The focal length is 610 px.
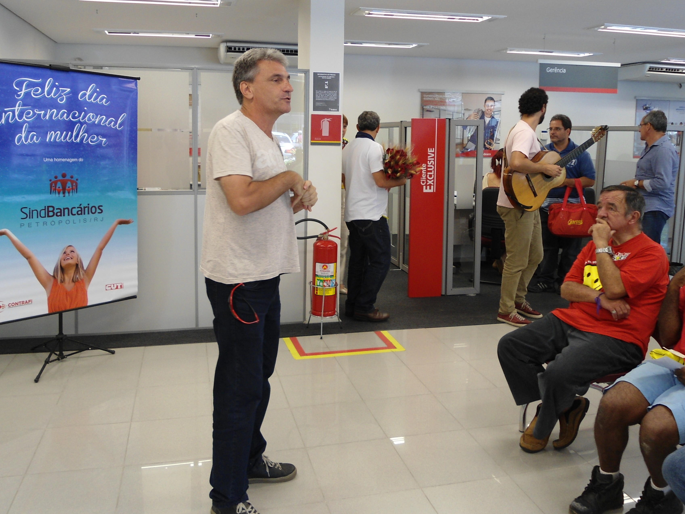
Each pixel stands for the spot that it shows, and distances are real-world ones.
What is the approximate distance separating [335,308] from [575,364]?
7.84ft

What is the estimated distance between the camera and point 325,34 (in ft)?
15.3

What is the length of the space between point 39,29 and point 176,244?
185 inches

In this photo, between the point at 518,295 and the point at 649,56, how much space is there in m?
6.30

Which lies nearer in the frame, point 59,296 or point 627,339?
point 627,339

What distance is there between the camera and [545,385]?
2645mm

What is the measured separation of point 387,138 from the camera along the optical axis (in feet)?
24.7

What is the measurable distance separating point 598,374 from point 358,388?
4.74ft

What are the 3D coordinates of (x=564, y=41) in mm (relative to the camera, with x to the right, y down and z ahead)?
(2942, -2853, 8120)

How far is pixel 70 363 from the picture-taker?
12.9 feet

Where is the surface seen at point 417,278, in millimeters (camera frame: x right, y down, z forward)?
(718, 202, 5860)

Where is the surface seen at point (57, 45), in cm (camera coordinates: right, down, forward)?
(-409, -304, 870)

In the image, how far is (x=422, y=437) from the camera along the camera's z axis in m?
3.01

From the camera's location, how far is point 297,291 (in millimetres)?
4906

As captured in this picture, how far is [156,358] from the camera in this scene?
160 inches

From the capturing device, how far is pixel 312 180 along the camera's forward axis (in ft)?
15.8

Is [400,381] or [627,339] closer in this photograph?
[627,339]

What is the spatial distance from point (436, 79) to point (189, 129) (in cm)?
640

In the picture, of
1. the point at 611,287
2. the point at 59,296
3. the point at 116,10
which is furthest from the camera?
the point at 116,10

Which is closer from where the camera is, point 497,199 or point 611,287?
point 611,287

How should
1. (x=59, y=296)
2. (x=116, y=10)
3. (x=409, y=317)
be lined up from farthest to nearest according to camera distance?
(x=116, y=10) > (x=409, y=317) > (x=59, y=296)

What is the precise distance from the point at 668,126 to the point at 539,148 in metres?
3.25

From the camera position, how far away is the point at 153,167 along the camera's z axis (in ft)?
14.7
